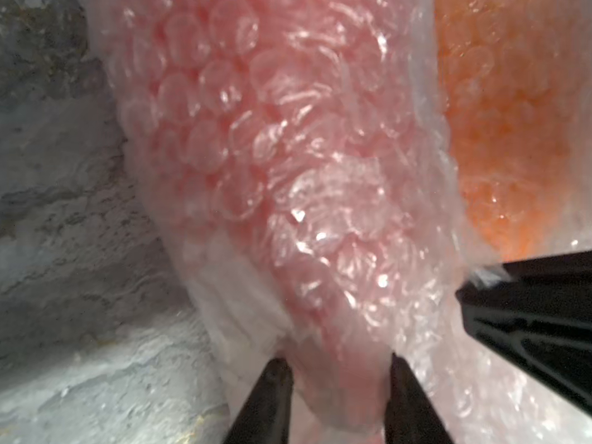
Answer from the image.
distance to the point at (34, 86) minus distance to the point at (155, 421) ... -2.3 cm
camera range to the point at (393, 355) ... 9.6 cm
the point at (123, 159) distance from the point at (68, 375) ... 6.5 cm
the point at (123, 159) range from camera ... 13.4 cm
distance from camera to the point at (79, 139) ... 12.9 cm
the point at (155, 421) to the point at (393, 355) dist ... 9.3 cm
